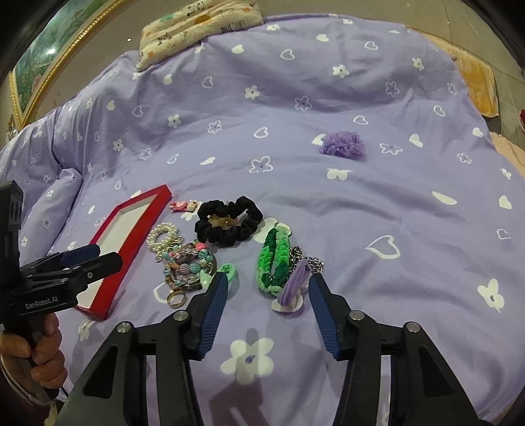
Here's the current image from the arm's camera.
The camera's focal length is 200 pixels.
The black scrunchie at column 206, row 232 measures 0.05 m across.
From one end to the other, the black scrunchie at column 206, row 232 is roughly 0.09 m.
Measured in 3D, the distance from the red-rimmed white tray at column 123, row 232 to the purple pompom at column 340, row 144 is 0.46 m.
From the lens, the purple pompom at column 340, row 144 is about 0.30 m away.
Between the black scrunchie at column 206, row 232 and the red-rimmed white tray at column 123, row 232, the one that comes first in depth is the black scrunchie.
